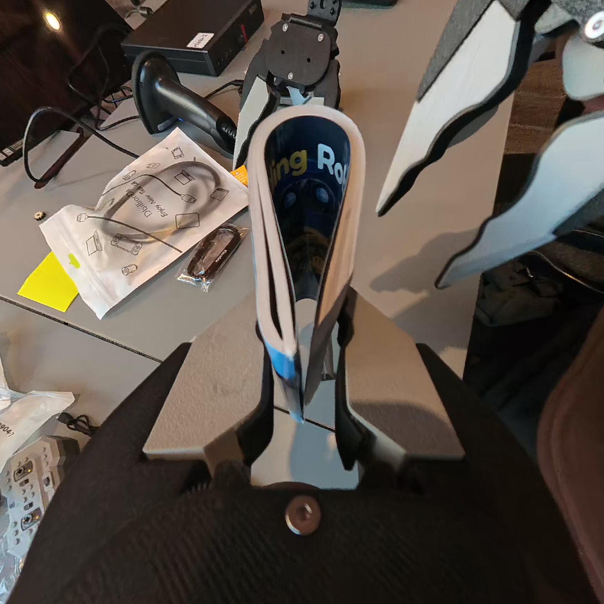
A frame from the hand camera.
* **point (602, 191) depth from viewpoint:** 10.5 centimetres
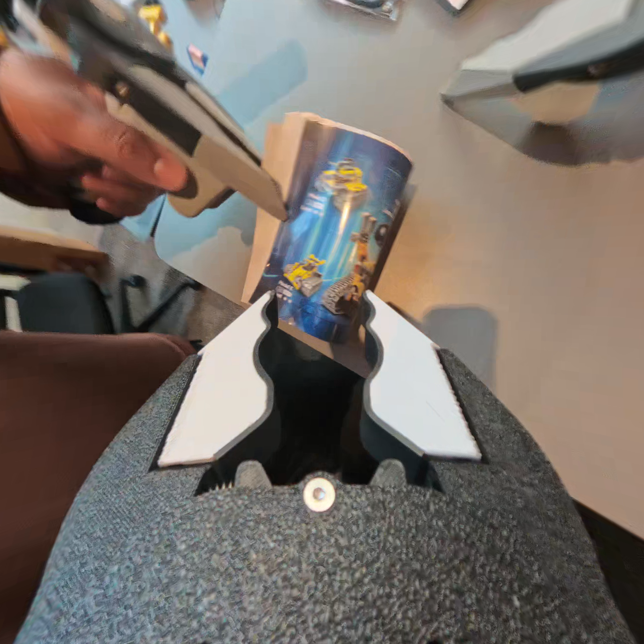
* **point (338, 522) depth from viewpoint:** 4.8 centimetres
